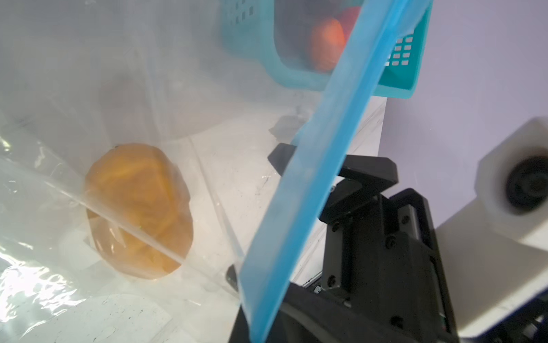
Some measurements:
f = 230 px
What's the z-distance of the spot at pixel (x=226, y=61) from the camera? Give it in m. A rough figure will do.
0.25
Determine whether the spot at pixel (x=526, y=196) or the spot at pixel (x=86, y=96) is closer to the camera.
spot at pixel (x=526, y=196)
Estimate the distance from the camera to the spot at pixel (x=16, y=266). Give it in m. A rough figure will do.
0.16
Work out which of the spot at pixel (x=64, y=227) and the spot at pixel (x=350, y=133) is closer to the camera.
spot at pixel (x=350, y=133)
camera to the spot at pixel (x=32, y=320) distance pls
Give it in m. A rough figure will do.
0.17
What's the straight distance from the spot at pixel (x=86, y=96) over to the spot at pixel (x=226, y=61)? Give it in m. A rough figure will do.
0.14
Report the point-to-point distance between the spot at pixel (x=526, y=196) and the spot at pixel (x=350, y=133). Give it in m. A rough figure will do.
0.07
